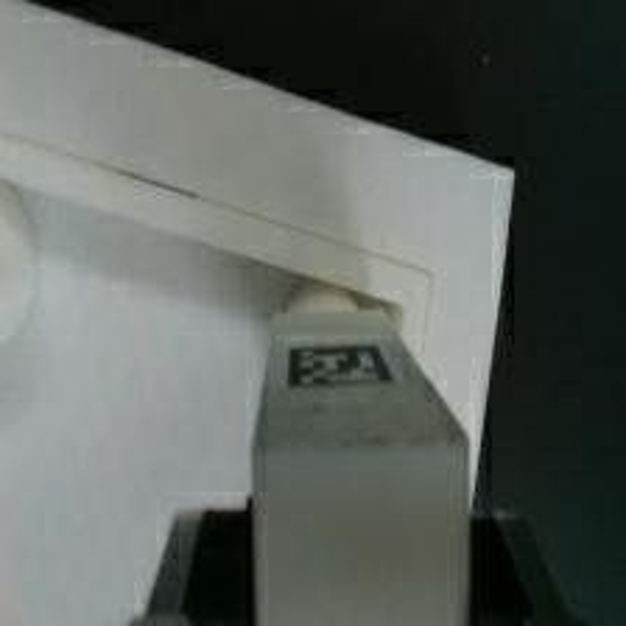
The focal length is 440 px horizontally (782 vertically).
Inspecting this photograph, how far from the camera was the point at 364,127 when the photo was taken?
12.2 centimetres

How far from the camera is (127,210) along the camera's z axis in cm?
12.2

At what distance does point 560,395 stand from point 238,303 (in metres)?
0.12

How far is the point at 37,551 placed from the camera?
15.6 centimetres

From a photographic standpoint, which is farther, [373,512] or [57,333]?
[57,333]

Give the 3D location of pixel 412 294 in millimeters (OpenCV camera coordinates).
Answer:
(27, -2, 127)

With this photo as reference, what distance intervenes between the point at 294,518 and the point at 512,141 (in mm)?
125

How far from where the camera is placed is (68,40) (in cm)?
11.8

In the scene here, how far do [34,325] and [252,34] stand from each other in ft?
0.30

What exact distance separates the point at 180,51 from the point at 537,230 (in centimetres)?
12.7

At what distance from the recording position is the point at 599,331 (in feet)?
0.53

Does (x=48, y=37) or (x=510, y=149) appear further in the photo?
(x=510, y=149)

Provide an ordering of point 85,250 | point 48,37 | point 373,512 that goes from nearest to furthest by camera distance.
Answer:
point 373,512
point 48,37
point 85,250

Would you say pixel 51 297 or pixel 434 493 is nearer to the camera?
pixel 434 493

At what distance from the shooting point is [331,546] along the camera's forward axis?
63 millimetres

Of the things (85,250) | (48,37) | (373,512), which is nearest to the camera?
(373,512)

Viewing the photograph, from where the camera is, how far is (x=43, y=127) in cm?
11.9

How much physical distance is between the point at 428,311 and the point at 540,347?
0.06 m

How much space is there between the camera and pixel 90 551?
0.514 feet

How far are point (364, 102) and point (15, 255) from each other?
115mm

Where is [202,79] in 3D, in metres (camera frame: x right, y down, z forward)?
(-0.031, -0.035, 0.120)

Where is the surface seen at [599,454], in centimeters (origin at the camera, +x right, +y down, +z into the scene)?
(10.4, 3.0, 16.4)

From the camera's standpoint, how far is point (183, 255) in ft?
0.49
